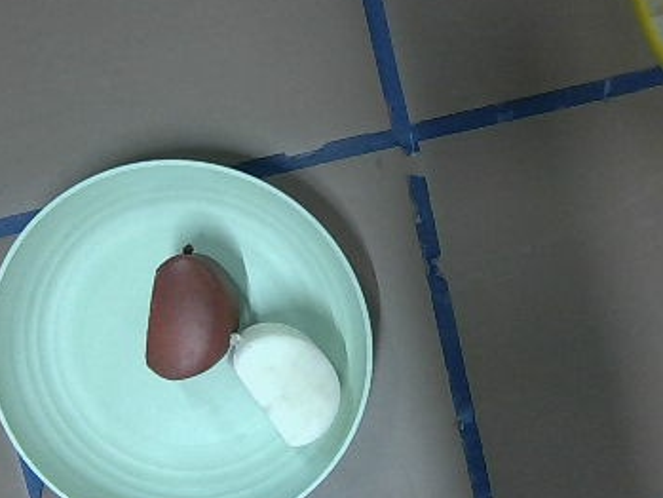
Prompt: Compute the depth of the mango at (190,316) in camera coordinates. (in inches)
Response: 17.0 inches from the camera.

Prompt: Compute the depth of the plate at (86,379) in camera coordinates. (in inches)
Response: 18.9 inches from the camera.

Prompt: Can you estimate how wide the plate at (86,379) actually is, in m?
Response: Somewhere near 0.201 meters.

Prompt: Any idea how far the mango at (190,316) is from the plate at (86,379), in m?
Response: My estimate is 0.089 meters.

